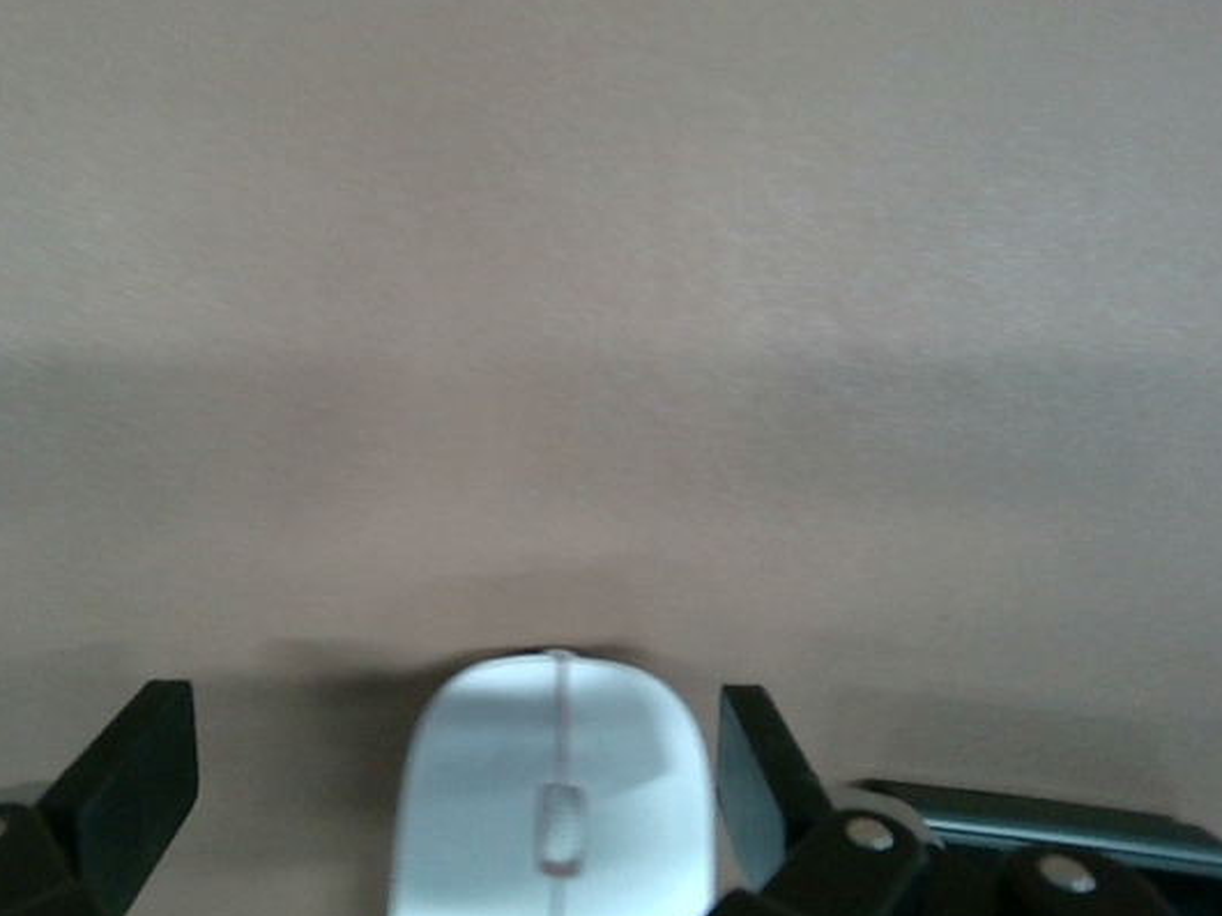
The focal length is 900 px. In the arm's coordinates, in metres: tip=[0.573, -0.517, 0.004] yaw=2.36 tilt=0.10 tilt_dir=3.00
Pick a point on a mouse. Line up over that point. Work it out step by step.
Mouse: at (553, 806)
Where the gripper would land: (457, 740)
Offset right in the image ~ 0.016 m
Offset up in the image ~ -0.006 m
Image right, in the arm's axes = (cos(yaw), sin(yaw)) = (cos(2.36), sin(2.36)) = (-0.710, 0.704)
Image up, in the arm's axes = (-sin(yaw), cos(yaw)) = (-0.704, -0.710)
Move = offset right * image right + offset up * image up = 0.016 * (-0.710, 0.704) + (-0.006) * (-0.704, -0.710) = (-0.007, 0.016) m
Target = tip + move = (0.573, -0.517) + (-0.007, 0.016) = (0.566, -0.501) m
Length of the move = sqrt((-0.007)**2 + 0.016**2) = 0.017 m
Lined up before moving (within 0.02 m)? 0.017 < 0.02, so yes
